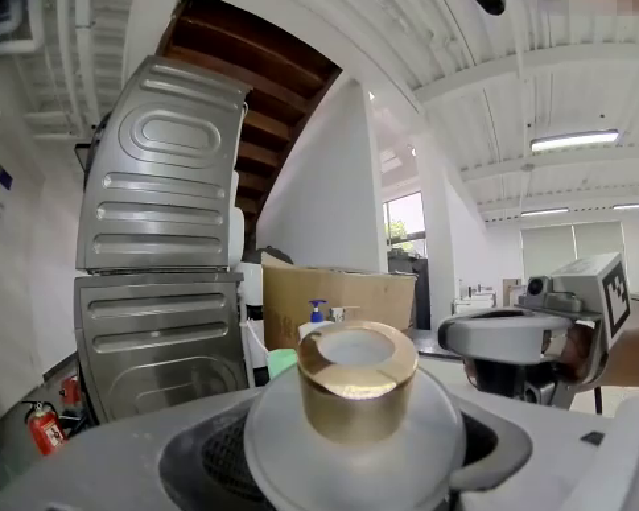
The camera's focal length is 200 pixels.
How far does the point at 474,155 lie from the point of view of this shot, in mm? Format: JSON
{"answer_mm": 2413}
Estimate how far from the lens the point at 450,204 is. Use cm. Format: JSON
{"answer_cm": 167}
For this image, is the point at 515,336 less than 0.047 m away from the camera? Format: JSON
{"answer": false}
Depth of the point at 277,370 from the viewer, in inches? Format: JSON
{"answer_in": 15}
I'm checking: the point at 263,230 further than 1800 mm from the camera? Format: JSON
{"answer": true}
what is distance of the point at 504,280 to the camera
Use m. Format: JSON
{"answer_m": 4.40}
